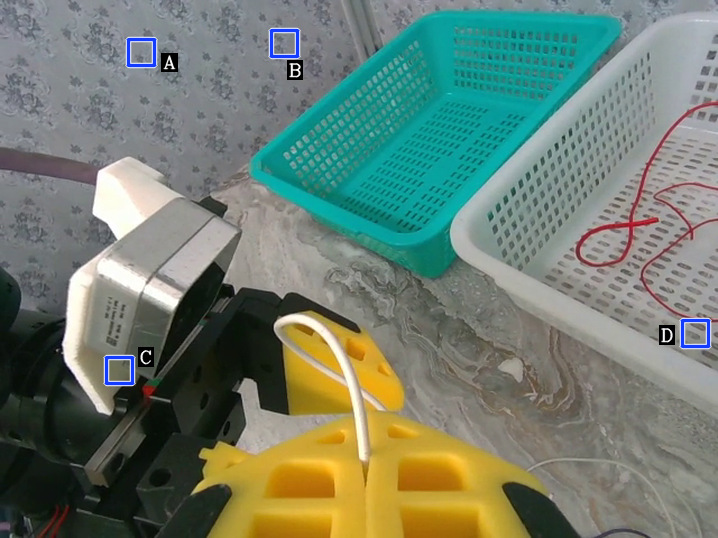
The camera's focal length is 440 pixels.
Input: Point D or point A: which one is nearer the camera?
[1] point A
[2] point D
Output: 2
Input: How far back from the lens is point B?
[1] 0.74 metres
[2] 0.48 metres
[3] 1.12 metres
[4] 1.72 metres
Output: 1
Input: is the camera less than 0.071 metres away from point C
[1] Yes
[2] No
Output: 2
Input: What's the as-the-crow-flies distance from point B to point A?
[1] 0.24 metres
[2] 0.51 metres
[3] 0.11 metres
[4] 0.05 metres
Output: 1
